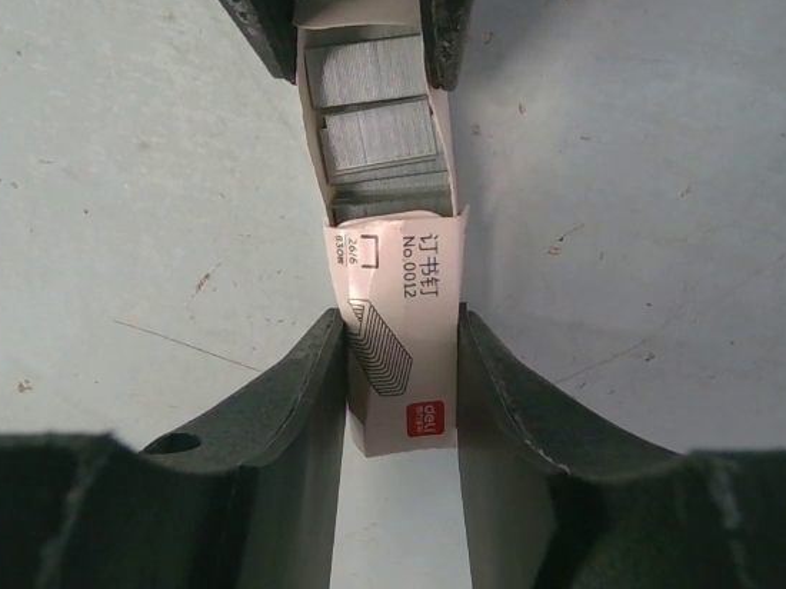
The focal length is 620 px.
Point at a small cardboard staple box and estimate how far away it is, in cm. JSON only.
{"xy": [395, 253], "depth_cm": 12.6}
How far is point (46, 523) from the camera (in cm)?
3.1
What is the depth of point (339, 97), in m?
0.125
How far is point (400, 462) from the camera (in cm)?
16.8
